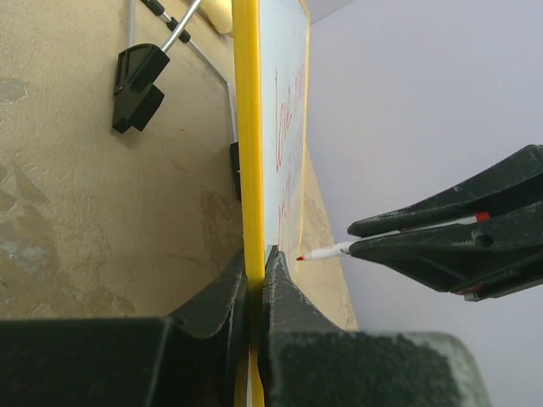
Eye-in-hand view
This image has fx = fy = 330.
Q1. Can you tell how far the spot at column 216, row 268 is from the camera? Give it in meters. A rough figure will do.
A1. 0.28

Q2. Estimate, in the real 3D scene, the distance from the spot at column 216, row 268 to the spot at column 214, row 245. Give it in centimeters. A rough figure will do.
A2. 2

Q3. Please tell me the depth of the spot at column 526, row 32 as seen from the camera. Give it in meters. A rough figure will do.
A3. 0.57

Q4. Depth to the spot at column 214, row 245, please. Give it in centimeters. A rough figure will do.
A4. 29

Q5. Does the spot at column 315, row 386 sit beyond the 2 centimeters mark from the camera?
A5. yes

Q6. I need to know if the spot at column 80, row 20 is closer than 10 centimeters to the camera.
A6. no

